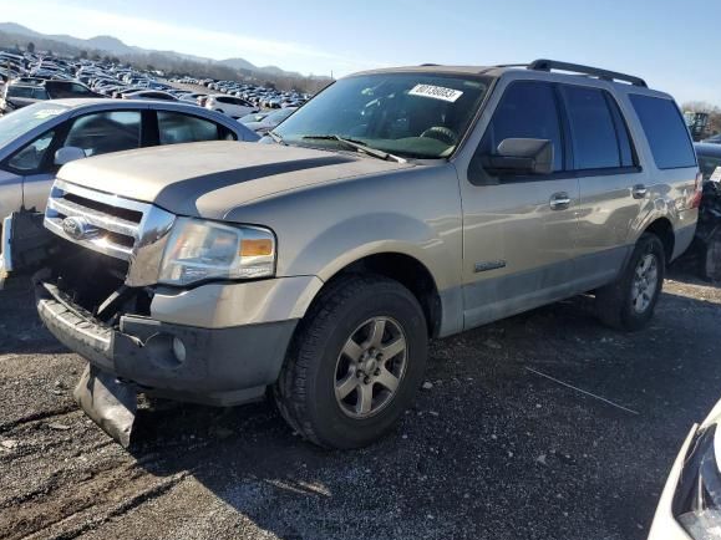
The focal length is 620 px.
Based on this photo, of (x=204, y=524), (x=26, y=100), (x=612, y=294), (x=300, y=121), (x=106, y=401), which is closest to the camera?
(x=204, y=524)

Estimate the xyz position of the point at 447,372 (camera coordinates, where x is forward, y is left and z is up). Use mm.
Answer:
(4374, -610, -718)

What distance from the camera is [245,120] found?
873 inches

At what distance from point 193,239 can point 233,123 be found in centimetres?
418

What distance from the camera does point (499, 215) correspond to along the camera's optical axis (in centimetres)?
370

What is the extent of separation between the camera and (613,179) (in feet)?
15.4

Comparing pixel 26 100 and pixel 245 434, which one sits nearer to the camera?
pixel 245 434

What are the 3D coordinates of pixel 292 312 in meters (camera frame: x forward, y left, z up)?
(2.75, 0.30, -0.19)

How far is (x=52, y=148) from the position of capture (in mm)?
5435

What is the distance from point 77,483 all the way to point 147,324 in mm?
870

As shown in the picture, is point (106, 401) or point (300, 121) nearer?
point (106, 401)

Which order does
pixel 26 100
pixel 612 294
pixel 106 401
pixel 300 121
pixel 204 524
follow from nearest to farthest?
pixel 204 524
pixel 106 401
pixel 300 121
pixel 612 294
pixel 26 100

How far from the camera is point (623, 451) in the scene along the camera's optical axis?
3.54 metres

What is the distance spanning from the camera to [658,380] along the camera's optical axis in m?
4.64

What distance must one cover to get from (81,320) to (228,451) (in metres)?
0.97

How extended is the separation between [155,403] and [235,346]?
1.20m

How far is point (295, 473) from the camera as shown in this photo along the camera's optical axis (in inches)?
119

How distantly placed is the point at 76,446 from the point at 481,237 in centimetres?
243

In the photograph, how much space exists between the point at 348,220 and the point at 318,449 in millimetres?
1214

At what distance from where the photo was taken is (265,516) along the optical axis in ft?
8.85

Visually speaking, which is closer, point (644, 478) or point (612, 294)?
point (644, 478)

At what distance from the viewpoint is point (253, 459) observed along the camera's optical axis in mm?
3118

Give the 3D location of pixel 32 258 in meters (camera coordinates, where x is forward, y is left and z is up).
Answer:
(3.39, 1.79, 0.07)
